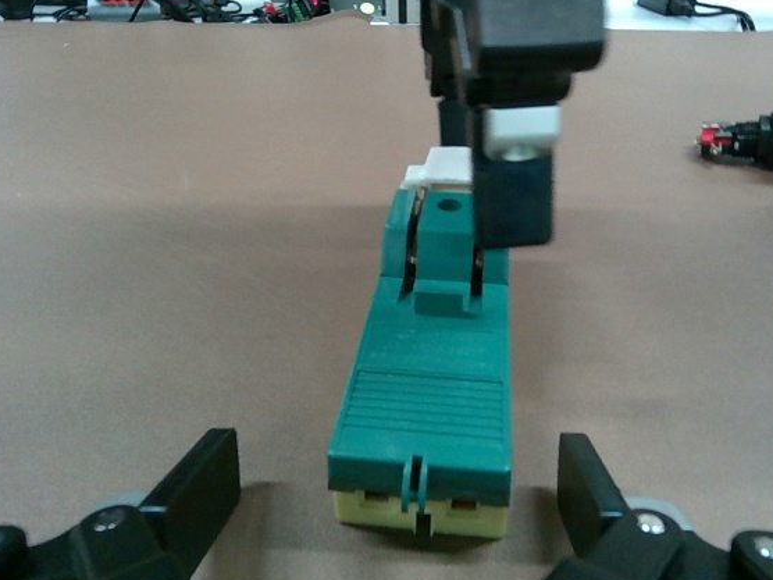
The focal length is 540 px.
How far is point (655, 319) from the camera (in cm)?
21.0
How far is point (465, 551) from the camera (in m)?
0.135
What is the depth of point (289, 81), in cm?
47.0
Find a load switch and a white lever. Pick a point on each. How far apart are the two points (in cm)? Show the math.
Load switch: pixel (431, 380), depth ~ 14.3 cm
White lever: pixel (437, 168), depth ~ 20.6 cm
Offset in the image plane ~ 6.7 cm
Depth offset = 20.6 - 14.3 = 6.3 cm
Distance = sqrt(offset in the image plane**2 + depth offset**2) = sqrt(6.7**2 + 6.3**2) = 9.2 cm
